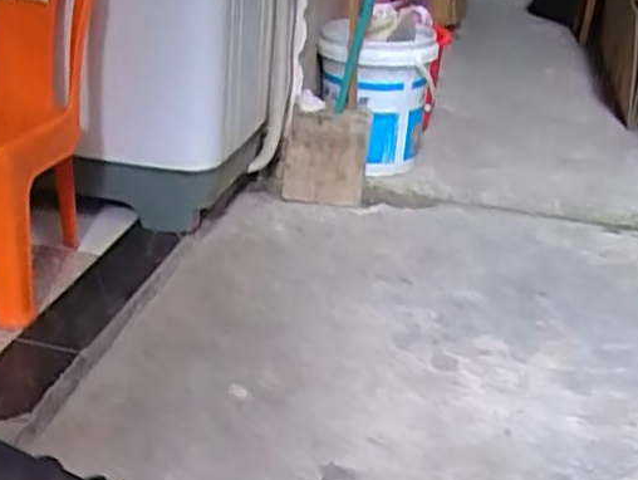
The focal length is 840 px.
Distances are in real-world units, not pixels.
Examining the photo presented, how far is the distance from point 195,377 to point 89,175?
548 millimetres

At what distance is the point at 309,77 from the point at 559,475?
1144 mm

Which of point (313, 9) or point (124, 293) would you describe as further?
point (313, 9)

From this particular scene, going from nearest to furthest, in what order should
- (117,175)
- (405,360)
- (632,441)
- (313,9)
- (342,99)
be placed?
(632,441)
(405,360)
(117,175)
(313,9)
(342,99)

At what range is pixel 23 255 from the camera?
52.83 inches

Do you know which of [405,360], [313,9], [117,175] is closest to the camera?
[405,360]

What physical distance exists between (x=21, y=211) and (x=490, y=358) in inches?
34.08

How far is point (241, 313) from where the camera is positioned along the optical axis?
5.570 feet

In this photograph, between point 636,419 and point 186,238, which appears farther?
point 186,238

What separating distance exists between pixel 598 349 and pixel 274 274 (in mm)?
647

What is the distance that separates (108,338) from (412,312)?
59.3 centimetres

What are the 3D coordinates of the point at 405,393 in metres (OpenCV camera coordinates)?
(0.144, 0.259, 1.433)

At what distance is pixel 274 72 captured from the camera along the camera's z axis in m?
1.896

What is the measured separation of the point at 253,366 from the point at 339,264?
0.336 meters

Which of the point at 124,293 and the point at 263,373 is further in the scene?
the point at 124,293

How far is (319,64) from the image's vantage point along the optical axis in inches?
80.84

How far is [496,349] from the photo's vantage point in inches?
62.23

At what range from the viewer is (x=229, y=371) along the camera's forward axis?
1.402 metres

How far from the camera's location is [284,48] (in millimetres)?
1855

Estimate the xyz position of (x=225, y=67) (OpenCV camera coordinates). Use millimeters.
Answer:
(-191, -353, 1696)

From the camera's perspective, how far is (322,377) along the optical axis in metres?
1.506

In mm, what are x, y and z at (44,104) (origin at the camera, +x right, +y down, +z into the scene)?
(-499, -245, 1499)

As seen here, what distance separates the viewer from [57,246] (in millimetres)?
1655
